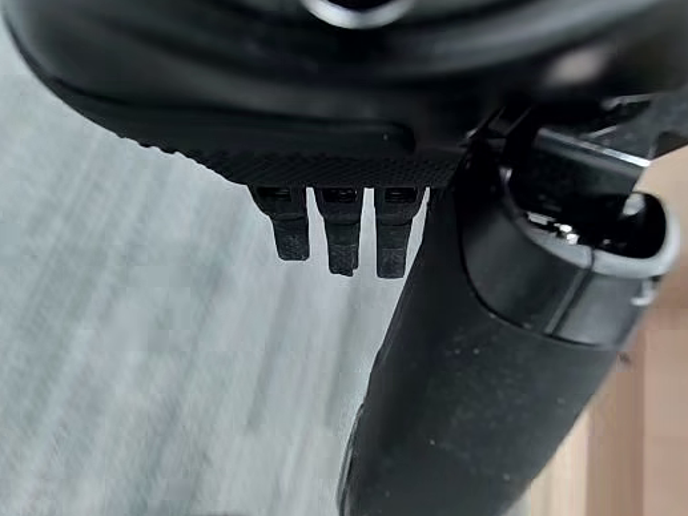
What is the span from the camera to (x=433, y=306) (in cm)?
6.0

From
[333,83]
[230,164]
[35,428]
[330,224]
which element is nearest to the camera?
[333,83]

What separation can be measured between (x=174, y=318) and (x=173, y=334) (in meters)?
0.022

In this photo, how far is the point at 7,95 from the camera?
1.779 feet

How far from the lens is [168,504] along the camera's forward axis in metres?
0.534

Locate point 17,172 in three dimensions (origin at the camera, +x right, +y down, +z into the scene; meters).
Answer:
(-0.397, -0.105, 0.533)

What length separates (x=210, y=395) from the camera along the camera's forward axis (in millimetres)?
580

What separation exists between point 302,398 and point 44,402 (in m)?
0.317

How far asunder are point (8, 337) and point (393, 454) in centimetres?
58.2

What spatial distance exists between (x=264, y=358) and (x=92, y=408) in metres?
0.213

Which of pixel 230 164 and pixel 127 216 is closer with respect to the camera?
pixel 230 164

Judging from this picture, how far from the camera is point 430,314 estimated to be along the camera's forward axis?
6.1cm

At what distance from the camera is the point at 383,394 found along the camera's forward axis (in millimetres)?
72

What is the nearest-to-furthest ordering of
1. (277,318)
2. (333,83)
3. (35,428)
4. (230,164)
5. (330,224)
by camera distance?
(333,83) < (230,164) < (330,224) < (35,428) < (277,318)

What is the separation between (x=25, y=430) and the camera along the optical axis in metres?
0.490

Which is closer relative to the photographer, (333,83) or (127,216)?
(333,83)

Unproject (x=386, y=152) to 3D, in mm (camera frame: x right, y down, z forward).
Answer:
(6, -15, 57)

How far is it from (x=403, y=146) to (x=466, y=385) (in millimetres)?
36

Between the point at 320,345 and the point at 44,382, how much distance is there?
1.146 ft

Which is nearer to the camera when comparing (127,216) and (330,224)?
(330,224)

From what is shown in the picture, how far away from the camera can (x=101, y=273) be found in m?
0.551

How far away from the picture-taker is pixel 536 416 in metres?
0.058

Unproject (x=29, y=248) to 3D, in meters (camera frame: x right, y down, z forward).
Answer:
(-0.376, -0.012, 0.524)
